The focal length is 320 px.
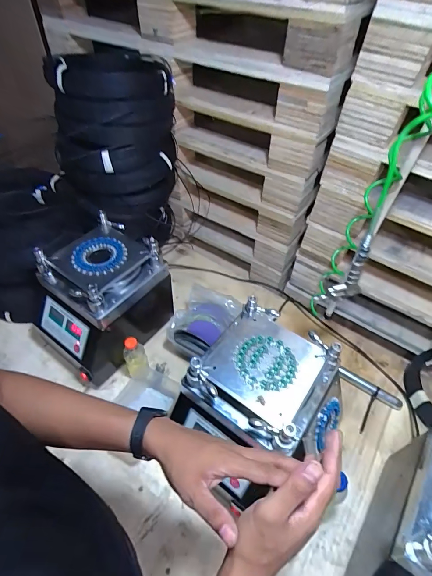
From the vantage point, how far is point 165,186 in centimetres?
97.9

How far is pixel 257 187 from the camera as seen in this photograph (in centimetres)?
108.4

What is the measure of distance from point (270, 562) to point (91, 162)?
0.862 m

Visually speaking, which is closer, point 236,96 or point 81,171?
point 81,171

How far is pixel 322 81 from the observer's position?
0.723 m

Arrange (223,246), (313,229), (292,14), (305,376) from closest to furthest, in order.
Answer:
(305,376), (292,14), (313,229), (223,246)

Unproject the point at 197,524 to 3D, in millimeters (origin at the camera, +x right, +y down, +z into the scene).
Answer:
(-36, 461, 633)

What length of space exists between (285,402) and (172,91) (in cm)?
85.8

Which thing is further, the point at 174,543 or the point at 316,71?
the point at 316,71

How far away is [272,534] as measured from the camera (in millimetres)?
294

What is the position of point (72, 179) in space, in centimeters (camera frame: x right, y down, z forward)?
(-42.4, -32.3, 95.9)

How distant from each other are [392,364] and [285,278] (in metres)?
0.448

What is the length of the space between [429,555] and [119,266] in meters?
0.696

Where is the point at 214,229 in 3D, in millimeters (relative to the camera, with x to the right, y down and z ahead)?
(-6, -230, 1272)

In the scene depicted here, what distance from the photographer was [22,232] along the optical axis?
731 millimetres

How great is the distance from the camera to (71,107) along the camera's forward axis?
755 millimetres

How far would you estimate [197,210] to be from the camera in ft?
4.066

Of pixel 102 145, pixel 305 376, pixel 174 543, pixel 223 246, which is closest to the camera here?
pixel 305 376

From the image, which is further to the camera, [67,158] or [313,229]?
[313,229]

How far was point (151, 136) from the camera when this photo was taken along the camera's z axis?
0.848 m

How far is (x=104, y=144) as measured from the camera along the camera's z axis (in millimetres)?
813

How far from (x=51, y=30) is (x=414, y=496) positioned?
156.7cm

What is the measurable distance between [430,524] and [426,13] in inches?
32.03
